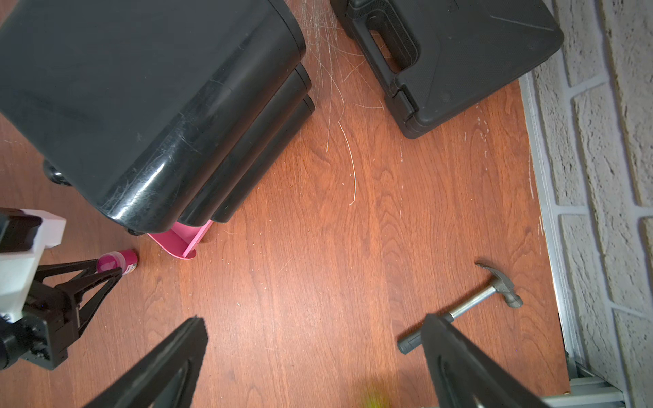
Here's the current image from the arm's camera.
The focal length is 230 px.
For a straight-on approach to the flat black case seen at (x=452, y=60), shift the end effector 15.2 centimeters to the right and 10.5 centimeters up.
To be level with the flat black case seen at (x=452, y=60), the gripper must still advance 23.6 centimeters.
